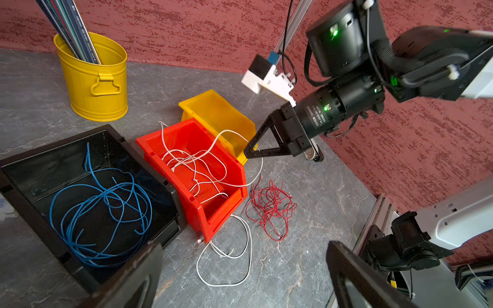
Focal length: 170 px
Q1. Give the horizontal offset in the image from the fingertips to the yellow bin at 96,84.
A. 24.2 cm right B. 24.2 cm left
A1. B

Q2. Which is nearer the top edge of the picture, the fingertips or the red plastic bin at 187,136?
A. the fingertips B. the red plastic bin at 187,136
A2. B

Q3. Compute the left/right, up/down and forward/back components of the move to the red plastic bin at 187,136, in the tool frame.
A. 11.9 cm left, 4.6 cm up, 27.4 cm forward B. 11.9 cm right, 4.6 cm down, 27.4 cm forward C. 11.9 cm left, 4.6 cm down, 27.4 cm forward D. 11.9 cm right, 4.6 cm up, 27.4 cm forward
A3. C

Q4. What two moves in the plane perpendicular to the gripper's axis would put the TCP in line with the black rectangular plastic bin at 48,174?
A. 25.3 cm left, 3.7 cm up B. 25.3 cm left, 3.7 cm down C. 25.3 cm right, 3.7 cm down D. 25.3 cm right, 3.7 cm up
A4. B

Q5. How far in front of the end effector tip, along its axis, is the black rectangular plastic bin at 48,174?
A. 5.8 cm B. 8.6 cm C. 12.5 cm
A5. C

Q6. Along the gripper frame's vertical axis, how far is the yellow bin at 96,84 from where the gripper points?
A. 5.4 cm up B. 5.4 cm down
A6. A

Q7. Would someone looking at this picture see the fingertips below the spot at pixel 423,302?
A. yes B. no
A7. B

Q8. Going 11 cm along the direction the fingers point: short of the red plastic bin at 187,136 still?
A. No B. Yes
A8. B

